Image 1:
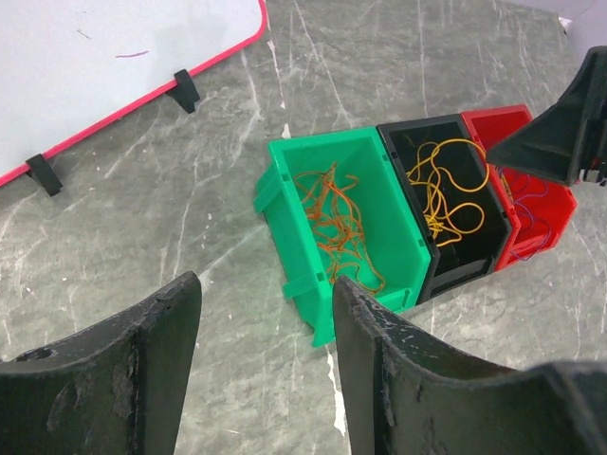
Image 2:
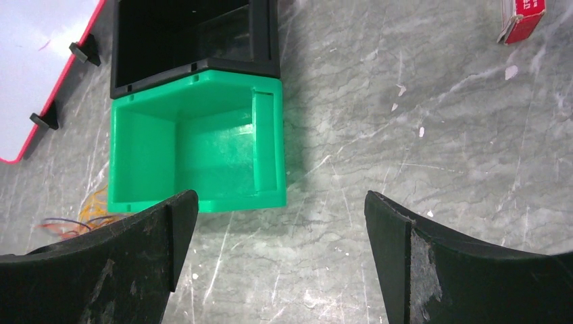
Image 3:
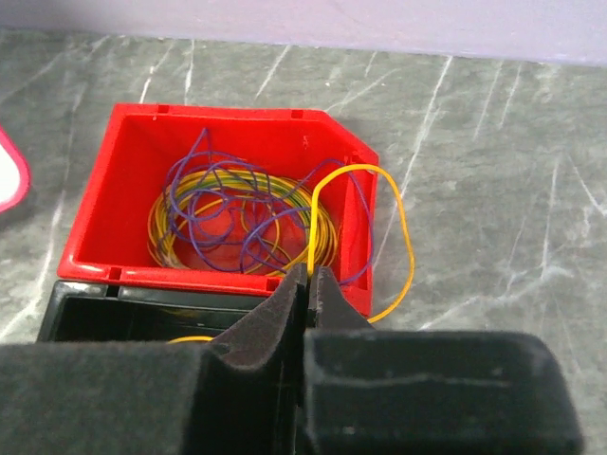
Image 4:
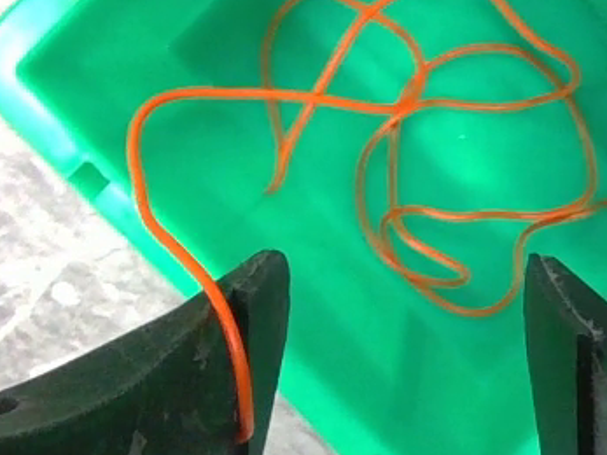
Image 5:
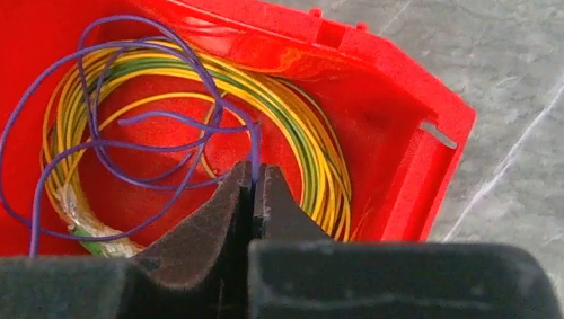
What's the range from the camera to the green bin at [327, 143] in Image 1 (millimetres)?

377 mm.

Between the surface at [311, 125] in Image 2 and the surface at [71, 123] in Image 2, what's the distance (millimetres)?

445 mm.

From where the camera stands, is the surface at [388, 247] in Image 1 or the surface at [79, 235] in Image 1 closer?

The surface at [79, 235] in Image 1.

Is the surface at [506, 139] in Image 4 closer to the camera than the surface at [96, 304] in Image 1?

Yes.

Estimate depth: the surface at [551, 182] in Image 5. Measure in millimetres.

207 mm.

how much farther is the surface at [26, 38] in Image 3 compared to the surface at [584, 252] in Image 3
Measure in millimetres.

120 mm.

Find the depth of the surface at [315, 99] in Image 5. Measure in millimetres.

211 mm.

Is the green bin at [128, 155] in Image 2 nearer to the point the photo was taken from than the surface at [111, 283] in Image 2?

No.

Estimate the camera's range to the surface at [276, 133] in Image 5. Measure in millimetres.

215 mm.

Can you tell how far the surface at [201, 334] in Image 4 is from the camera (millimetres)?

106 mm.

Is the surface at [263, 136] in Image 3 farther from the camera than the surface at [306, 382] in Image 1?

No.

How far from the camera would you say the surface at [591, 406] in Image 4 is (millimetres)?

85 mm.

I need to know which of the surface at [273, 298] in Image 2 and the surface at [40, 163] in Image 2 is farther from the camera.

The surface at [40, 163] in Image 2.

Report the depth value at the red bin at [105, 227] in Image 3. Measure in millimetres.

263 mm.

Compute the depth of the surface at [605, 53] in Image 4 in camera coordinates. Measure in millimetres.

206 mm.

